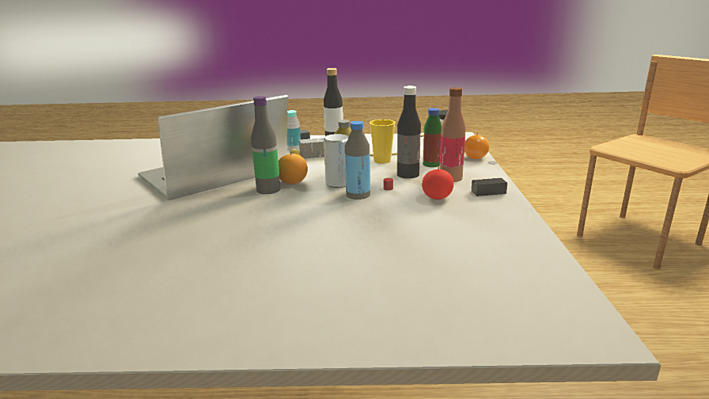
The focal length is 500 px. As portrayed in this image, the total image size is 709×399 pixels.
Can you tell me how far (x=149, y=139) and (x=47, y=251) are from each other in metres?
0.79

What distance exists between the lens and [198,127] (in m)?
1.15

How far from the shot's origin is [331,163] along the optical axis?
1.22m

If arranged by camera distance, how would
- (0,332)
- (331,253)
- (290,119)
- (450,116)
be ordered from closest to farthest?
(0,332), (331,253), (450,116), (290,119)

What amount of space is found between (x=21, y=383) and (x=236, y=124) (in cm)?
71.6

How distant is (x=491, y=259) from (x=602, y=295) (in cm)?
19.0

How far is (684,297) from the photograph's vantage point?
2004 millimetres

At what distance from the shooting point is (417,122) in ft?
4.09

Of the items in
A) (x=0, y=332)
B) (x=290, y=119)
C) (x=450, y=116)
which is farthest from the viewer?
(x=290, y=119)

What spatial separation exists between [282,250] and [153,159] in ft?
2.43

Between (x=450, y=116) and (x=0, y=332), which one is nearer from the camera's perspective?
(x=0, y=332)

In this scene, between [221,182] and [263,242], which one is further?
[221,182]

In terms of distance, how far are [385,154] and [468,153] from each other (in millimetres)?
236

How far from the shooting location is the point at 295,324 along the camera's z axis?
29.21 inches

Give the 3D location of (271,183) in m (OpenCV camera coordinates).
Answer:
(-0.203, -0.039, 1.209)

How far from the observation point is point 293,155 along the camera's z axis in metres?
1.25

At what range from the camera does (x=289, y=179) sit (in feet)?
4.08

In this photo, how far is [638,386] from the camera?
1568 mm

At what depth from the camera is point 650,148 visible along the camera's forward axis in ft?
7.57

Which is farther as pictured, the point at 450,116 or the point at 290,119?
the point at 290,119

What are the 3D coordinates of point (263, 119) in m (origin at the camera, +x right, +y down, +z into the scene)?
(-0.213, -0.185, 1.161)

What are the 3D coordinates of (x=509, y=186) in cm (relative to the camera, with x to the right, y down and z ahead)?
(38.3, -3.2, 123.1)

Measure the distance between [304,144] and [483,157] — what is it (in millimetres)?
520
